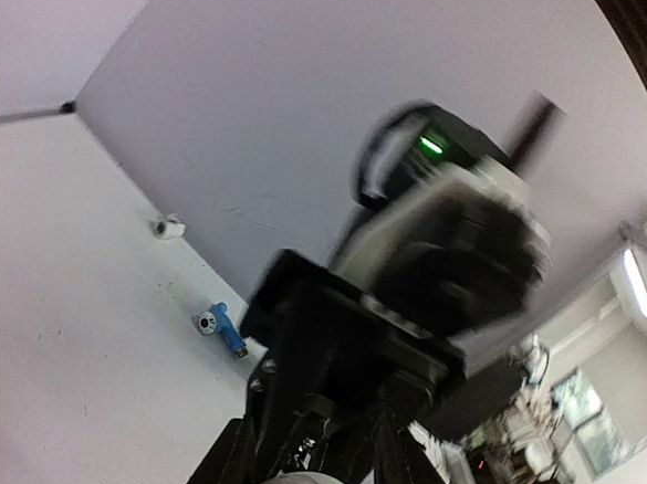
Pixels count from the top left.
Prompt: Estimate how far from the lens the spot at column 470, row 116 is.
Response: 626 millimeters

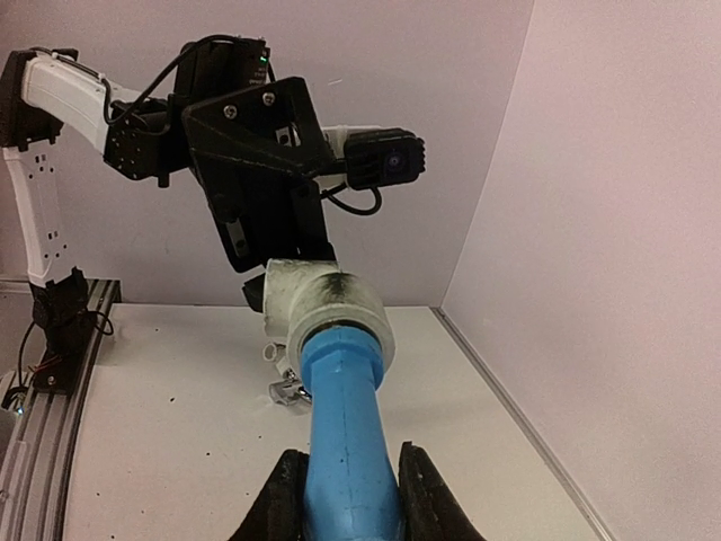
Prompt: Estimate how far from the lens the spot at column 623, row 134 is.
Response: 485 millimeters

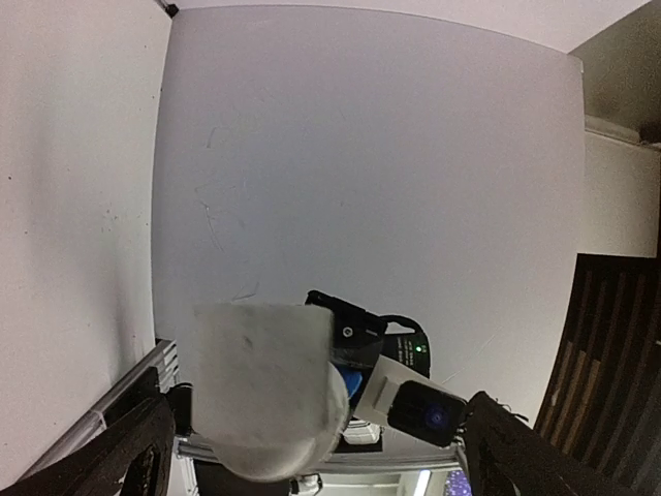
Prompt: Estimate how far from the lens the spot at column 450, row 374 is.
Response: 729 millimeters

